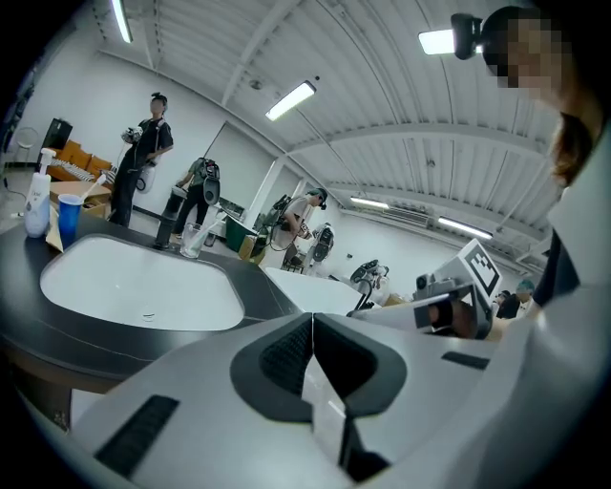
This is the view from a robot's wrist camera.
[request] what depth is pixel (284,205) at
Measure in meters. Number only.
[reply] 1.580
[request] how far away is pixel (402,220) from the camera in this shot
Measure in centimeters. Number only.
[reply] 369.8
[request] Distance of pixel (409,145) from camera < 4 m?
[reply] Yep.
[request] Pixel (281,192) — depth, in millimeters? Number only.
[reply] 4070
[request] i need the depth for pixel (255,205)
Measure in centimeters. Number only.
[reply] 366.2
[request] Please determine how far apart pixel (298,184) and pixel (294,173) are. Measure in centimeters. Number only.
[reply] 38.3
